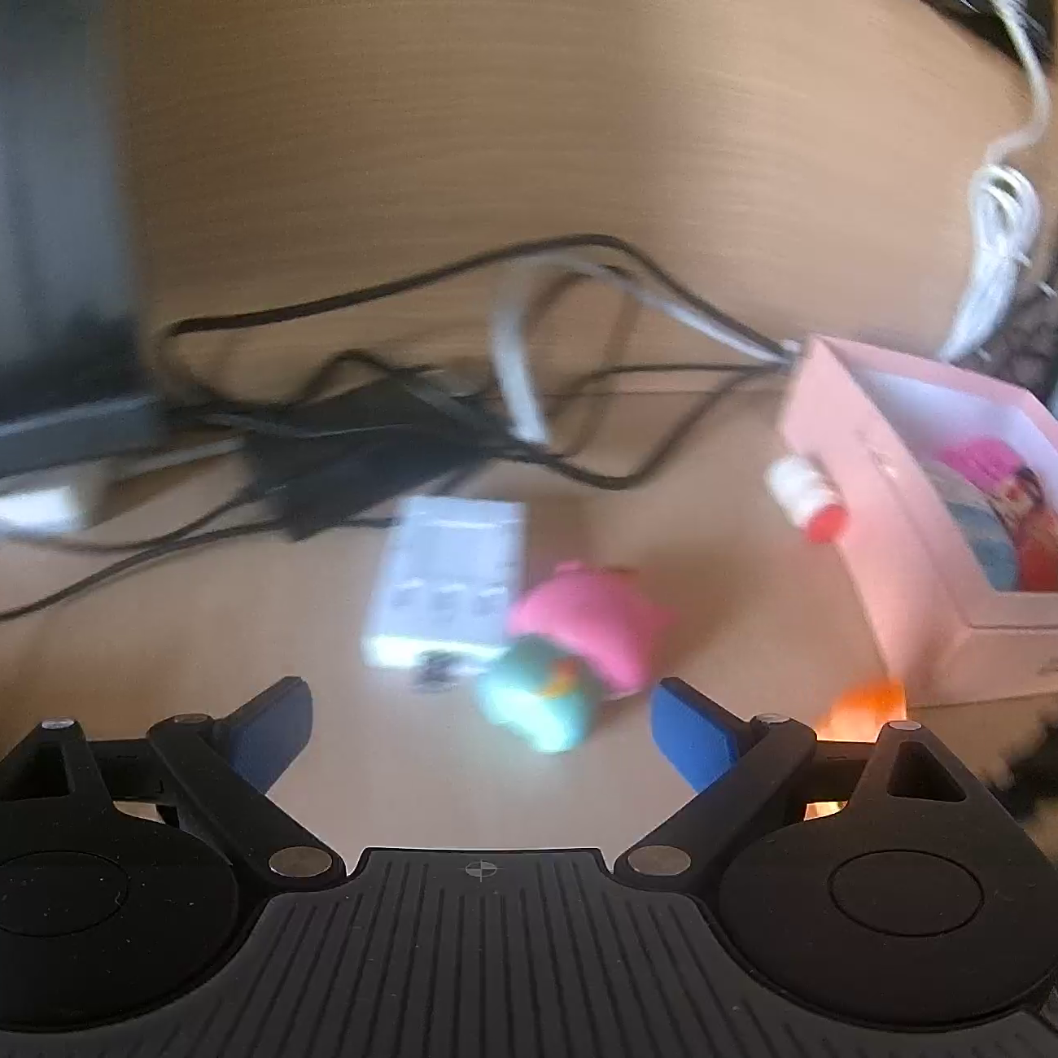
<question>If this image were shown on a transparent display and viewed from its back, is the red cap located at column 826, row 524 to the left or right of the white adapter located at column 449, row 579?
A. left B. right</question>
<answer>A. left</answer>
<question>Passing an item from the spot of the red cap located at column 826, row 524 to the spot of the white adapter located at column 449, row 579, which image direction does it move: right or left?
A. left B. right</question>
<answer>A. left</answer>
